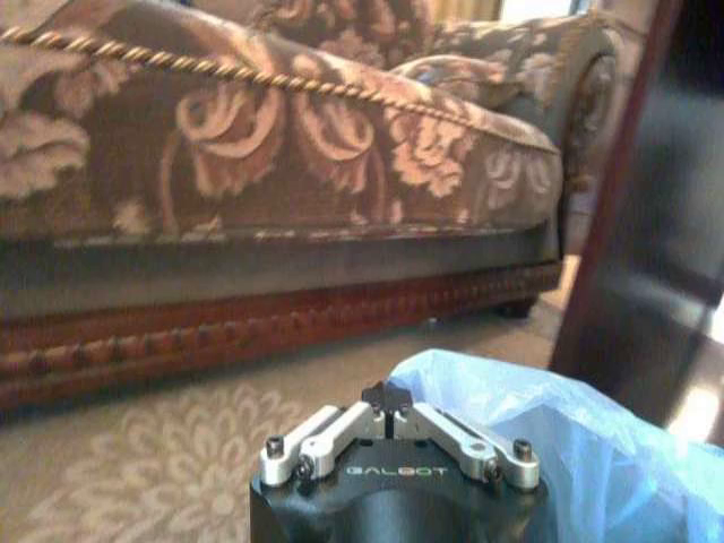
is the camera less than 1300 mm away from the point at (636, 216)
Yes.
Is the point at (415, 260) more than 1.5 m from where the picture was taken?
No.
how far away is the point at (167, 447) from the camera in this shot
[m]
0.549
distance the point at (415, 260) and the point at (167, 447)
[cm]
54.4
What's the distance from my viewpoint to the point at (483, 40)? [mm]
1275
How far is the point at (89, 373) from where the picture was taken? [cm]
49.6
